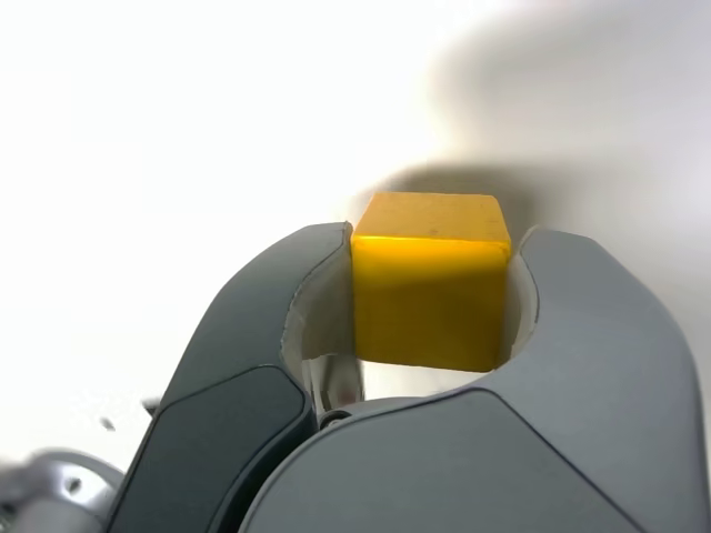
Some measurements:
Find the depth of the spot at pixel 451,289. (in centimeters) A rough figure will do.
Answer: 11 cm
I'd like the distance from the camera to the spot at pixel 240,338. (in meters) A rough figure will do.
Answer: 0.08 m
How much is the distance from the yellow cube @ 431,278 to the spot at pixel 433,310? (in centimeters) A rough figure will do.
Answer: 1 cm
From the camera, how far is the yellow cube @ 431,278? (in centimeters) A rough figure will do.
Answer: 11 cm
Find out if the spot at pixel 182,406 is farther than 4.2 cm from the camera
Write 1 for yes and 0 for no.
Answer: 1
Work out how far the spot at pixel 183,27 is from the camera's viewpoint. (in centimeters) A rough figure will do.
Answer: 17 cm
